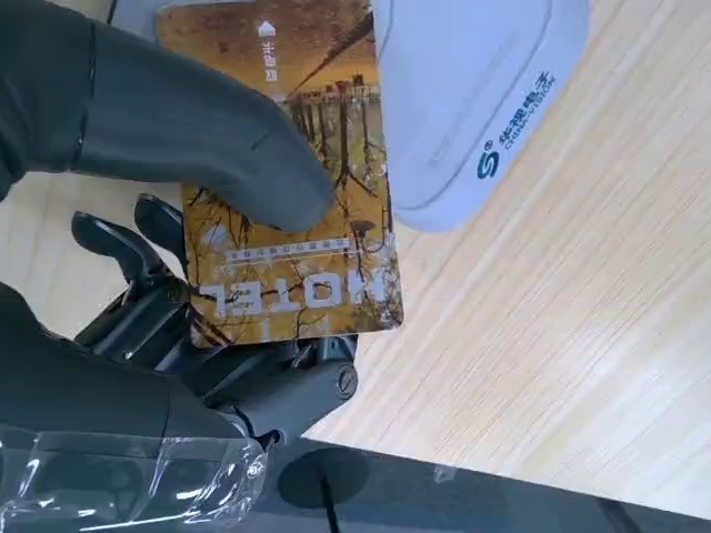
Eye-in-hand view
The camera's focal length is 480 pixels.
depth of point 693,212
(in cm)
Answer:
23.3
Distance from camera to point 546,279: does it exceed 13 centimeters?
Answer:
Yes
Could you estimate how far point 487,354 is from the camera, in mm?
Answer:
250
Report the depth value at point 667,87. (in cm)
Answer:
19.4
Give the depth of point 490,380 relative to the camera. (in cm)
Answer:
26.2
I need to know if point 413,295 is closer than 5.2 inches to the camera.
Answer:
No
